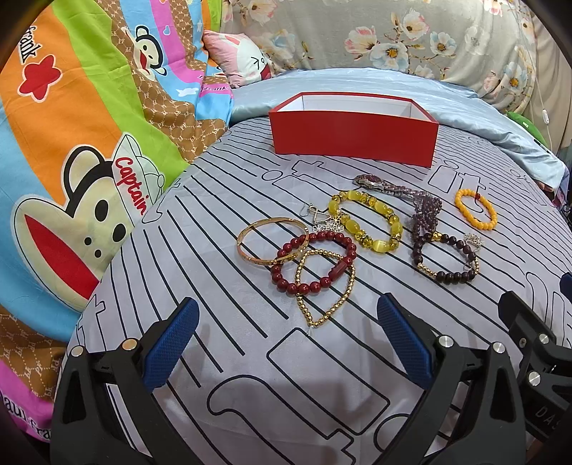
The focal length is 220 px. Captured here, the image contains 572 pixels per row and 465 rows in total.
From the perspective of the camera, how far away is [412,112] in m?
0.325

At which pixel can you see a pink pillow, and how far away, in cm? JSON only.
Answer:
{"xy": [243, 61], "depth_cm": 76.4}

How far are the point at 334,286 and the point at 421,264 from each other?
0.071 metres

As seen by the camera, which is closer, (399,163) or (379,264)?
(379,264)

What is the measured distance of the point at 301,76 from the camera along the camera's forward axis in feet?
2.848

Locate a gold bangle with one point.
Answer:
[250, 254]

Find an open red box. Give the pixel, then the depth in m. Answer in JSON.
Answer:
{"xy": [354, 140], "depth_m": 0.259}

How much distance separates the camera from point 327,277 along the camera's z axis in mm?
149

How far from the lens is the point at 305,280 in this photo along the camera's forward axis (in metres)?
0.157

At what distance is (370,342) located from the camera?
0.116m

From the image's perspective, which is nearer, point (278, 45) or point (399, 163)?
point (399, 163)

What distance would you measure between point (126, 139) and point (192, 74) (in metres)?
0.484

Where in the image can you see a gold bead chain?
[335, 307]

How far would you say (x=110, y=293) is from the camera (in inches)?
6.24

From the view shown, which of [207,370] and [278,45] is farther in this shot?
[278,45]

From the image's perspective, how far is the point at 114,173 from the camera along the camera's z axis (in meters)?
0.204

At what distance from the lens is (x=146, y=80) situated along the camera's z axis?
0.292 metres

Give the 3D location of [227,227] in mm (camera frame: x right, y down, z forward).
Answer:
(-56, -5, 206)

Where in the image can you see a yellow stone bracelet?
(386, 209)

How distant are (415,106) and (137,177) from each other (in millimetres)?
462

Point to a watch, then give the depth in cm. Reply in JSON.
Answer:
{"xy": [372, 181], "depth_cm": 22.2}

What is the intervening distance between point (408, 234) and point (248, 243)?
0.142 m

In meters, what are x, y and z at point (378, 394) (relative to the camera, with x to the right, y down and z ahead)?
(0.052, 0.091, 0.091)
